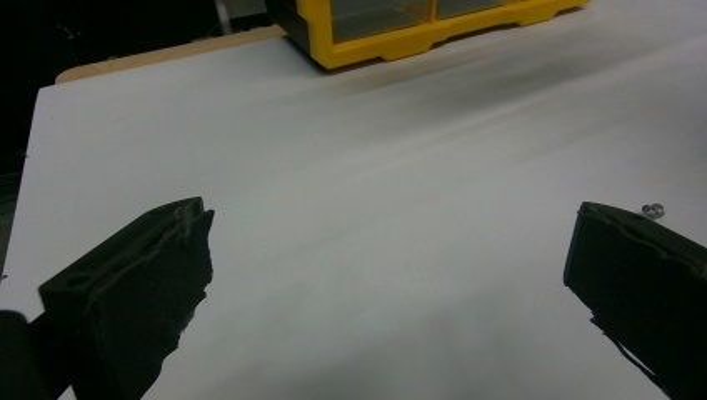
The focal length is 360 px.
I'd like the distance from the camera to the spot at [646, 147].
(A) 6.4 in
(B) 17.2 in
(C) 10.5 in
C

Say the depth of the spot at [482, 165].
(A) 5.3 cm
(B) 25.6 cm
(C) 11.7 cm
B

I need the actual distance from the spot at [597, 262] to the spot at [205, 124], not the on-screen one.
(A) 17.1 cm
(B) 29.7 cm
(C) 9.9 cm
B

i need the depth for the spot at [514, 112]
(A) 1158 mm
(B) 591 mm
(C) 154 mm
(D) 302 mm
D

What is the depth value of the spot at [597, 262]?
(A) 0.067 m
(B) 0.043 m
A

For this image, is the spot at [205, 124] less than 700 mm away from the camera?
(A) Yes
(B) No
A

